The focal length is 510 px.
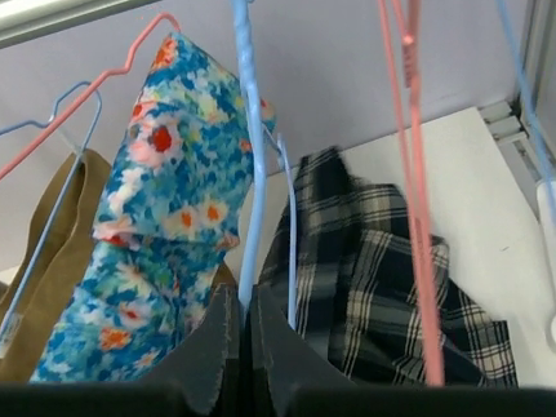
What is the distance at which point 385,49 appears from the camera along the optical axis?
0.61 metres

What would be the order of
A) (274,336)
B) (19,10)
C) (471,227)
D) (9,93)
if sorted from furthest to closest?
(471,227) → (9,93) → (19,10) → (274,336)

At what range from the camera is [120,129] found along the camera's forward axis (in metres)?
0.63

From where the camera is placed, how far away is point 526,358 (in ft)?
1.81

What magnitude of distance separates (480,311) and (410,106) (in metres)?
0.27

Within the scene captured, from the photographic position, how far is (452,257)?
0.63 meters

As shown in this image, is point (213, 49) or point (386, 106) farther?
point (386, 106)

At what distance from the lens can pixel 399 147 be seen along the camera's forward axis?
731 mm

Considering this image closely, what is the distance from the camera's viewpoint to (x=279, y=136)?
2.307 ft

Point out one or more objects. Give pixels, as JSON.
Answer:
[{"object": "light-blue hanger", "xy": [41, 239]}]

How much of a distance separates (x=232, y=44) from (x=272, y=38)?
0.148 ft

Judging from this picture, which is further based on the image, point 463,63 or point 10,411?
point 463,63

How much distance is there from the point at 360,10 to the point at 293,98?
0.14m

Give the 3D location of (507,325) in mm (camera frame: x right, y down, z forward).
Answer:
(255, 131, 567)

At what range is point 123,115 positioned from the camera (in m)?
0.61

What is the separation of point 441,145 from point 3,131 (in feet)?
1.86

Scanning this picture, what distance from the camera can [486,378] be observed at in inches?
20.84

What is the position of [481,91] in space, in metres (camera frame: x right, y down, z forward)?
(0.278, -0.160, 0.711)
